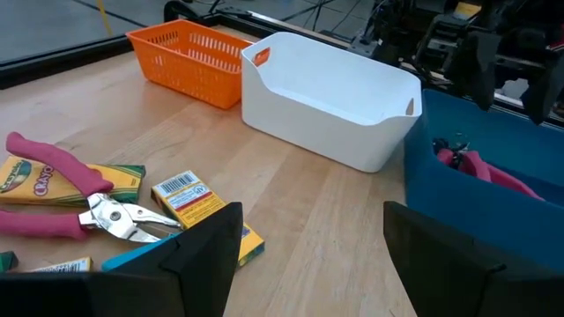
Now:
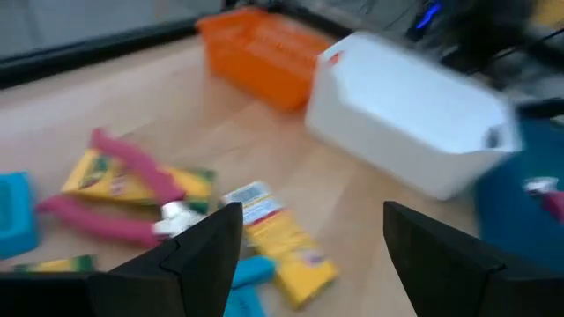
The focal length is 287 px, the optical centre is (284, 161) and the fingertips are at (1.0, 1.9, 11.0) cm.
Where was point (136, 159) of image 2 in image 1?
[55, 159]
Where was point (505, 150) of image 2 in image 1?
[414, 115]
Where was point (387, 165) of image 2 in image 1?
[317, 145]
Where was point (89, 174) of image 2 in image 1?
[11, 179]
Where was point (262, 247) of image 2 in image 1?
[189, 227]
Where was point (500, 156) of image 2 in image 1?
[410, 122]
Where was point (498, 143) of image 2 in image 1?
[413, 110]
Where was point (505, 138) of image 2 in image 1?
[416, 105]
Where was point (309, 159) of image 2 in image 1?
[243, 147]
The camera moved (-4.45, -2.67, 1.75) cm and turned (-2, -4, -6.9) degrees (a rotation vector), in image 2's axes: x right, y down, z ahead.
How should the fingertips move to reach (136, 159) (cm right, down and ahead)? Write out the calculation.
Same point in image 1: (55, 159)
Lens distortion: small
Without the rotation = (55, 159) rotated by (2, 4, 6.9) degrees = (88, 124)
Shift in x = 88 - 136 = -48 px
Pixels from centre = 88 - 284 = -196 px
Depth = (focal length · move right - pixels from centre · move ahead) / shift = (287 · (-4.45) - (-196) · 1.75) / (-48) = (-1277.15 - (-343)) / (-48) = -934.15 / (-48) = 19.5 cm
Right of the camera = (x - centre x) · depth / focal length = (136 - 284) · 19.5 / 287 = -10.1 cm
Down from the camera = (y - centre y) · depth / focal length = (159 - 161) · 19.5 / 287 = -0.1 cm
Offset = (right, down, depth) - fingertips = (-10.1, -0.1, 19.5) - (1.0, 1.9, 11.0) = (-11.1, -2.0, 8.5) cm
If I closed now, would that point be between the fingertips? no
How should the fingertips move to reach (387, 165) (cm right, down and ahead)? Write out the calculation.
Same point in image 1: (317, 145)
Lens distortion: small
Without the rotation = (317, 145) rotated by (2, 4, 6.9) degrees = (340, 140)
Shift in x = 340 - 387 = -47 px
Pixels from centre = 340 - 284 = 56 px
Depth = (focal length · move right - pixels from centre · move ahead) / shift = (287 · (-4.45) - 56 · 1.75) / (-47) = (-1277.15 - 98) / (-47) = -1375.15 / (-47) = 29.3 cm
Right of the camera = (x - centre x) · depth / focal length = (387 - 284) · 29.3 / 287 = 10.5 cm
Down from the camera = (y - centre y) · depth / focal length = (165 - 161) · 29.3 / 287 = 0.4 cm
Offset = (right, down, depth) - fingertips = (10.5, 0.4, 29.3) - (1.0, 1.9, 11.0) = (9.5, -1.5, 18.3) cm
If I closed now, would that point be between the fingertips? no
